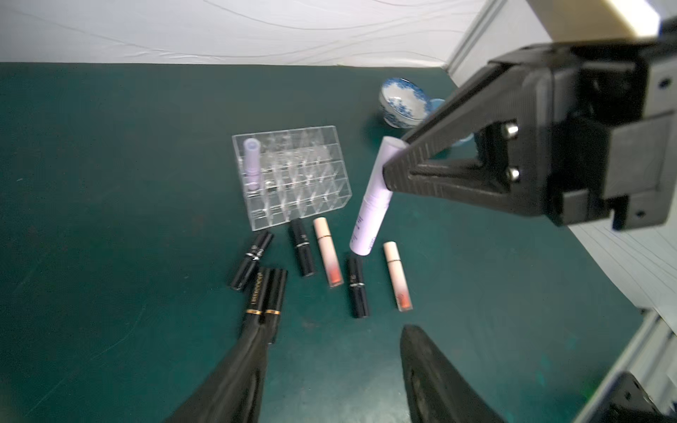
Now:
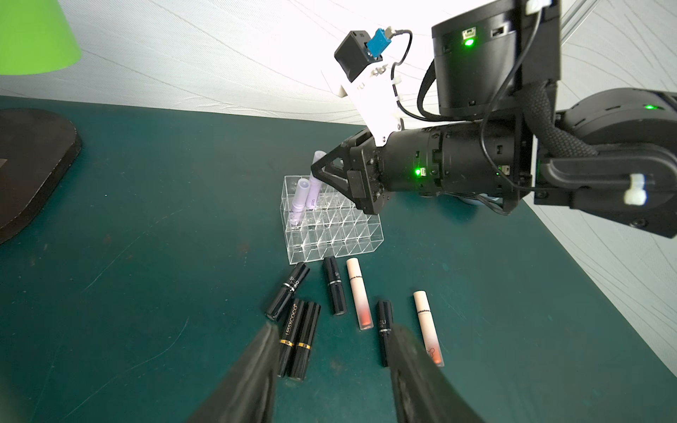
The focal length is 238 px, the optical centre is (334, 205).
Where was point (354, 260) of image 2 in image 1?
[322, 219]
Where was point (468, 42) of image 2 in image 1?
moved
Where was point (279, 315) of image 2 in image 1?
[245, 286]
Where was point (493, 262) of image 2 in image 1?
[463, 204]
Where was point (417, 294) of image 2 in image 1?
[387, 245]
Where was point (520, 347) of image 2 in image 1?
[484, 281]
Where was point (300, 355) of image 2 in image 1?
[269, 321]
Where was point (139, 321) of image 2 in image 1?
[89, 312]
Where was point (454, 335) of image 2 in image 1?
[423, 279]
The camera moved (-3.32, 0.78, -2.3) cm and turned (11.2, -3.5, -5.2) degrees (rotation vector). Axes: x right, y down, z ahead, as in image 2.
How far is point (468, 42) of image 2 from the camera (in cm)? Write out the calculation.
Match in image 1: it moved, so can't triangulate
Depth ≈ 14.9 cm
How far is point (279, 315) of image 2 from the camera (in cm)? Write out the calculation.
Match in image 1: (245, 286)
Lens distortion: small
Without the rotation = (245, 286) rotated by (-11.2, 3.5, 5.2) degrees = (245, 331)
Shift in x = 245 − 279 = -34 px
Pixels from centre = 245 − 334 = -89 px
Depth = (focal length × move right − pixels from centre × move ahead) / shift = (238 × (-3.32) − (-89) × (-2.3)) / (-34) = (-790.16 − 204.7) / (-34) = -994.86 / (-34) = 29.3 cm
